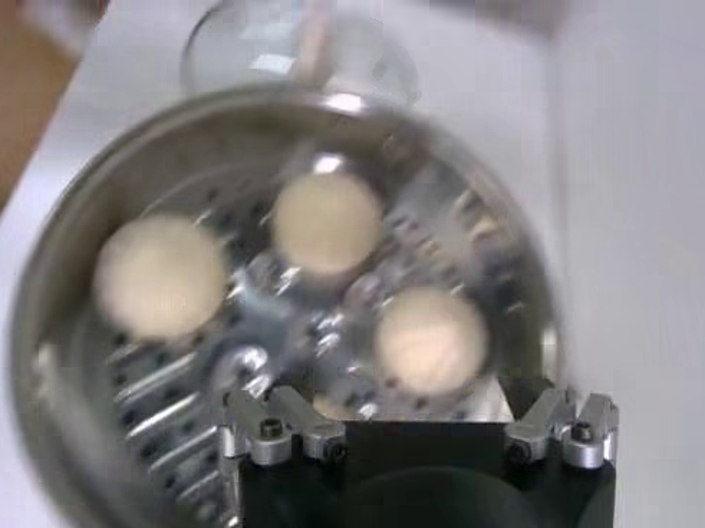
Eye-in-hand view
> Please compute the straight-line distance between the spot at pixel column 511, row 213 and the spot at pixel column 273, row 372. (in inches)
7.5 inches
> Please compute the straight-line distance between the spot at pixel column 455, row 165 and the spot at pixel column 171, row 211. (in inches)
7.9 inches
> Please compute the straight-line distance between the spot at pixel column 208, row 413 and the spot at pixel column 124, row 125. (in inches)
14.4 inches
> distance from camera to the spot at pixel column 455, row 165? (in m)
Looks like 0.322 meters.
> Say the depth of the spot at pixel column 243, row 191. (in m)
It's 0.357 meters away.
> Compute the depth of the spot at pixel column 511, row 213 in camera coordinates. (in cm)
Looks like 31.0 centimeters.
